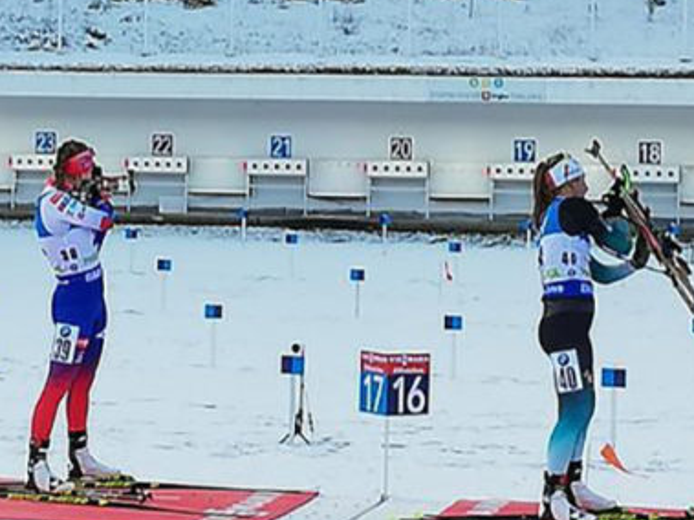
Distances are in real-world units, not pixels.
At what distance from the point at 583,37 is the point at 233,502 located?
3157cm

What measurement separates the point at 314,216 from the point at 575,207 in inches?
883

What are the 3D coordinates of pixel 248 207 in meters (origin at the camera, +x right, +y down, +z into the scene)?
(-1.61, -0.85, 32.68)

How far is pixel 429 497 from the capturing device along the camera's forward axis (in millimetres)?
10510

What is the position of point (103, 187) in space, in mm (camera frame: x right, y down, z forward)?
(-1252, -372, 10298)

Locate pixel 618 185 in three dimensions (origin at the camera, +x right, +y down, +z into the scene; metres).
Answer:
(1.24, -0.34, 9.19)

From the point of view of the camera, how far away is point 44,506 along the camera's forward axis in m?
9.85

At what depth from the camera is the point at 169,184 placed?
110 feet

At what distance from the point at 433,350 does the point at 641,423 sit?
3.87 m

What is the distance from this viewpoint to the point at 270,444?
1217cm

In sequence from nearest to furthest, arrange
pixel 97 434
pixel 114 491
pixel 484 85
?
pixel 114 491 < pixel 97 434 < pixel 484 85

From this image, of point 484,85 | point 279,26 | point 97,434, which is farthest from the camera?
point 279,26

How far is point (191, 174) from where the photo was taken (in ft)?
111

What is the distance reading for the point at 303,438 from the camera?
12.3m

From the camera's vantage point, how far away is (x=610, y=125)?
1292 inches

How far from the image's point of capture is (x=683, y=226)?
101ft

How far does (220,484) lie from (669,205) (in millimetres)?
22212

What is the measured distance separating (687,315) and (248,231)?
38.0 feet

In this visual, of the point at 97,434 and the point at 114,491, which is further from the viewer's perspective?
the point at 97,434

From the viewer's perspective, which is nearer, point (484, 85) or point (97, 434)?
point (97, 434)

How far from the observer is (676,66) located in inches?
1330

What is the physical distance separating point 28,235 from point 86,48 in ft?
40.8
